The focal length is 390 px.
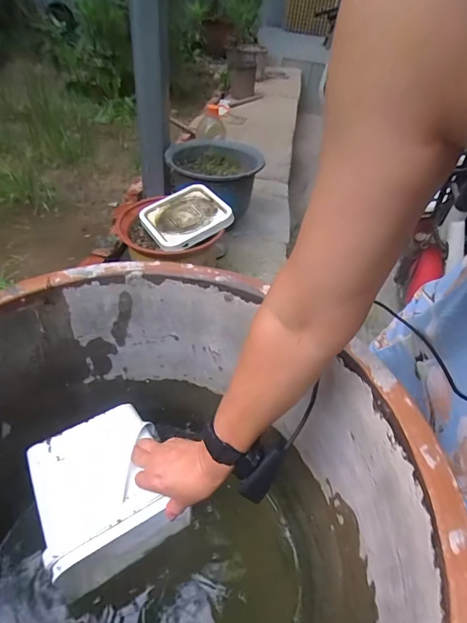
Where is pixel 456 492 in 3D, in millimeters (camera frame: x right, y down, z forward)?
(208, 169, 368)

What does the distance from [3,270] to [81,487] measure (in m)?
0.935

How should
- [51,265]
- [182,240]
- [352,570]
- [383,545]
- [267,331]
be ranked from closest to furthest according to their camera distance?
[267,331], [383,545], [352,570], [182,240], [51,265]

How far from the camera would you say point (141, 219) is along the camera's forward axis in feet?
3.496

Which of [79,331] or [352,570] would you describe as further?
[79,331]

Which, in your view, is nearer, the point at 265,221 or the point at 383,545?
the point at 383,545

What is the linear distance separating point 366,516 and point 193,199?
861mm

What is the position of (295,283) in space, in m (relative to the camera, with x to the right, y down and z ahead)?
(0.051, -0.023, 0.323)

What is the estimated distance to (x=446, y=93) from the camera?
195mm

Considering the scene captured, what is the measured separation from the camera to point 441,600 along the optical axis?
1.046ft

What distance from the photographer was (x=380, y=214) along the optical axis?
24.8 cm

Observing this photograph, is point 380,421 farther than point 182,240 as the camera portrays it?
No

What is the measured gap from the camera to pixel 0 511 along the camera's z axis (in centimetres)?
65.0

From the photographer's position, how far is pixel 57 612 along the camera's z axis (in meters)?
0.573

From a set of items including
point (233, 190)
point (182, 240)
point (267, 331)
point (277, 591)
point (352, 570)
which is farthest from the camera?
point (233, 190)

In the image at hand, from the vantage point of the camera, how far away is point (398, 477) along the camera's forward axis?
421mm

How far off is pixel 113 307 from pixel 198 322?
0.461 ft

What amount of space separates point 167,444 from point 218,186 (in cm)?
84.8

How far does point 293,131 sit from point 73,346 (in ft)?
7.881

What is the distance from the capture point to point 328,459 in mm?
583

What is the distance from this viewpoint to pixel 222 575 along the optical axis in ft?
2.028

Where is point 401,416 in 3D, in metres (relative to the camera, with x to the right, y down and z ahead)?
(0.181, 0.113, 0.424)

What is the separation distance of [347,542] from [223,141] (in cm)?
131.2
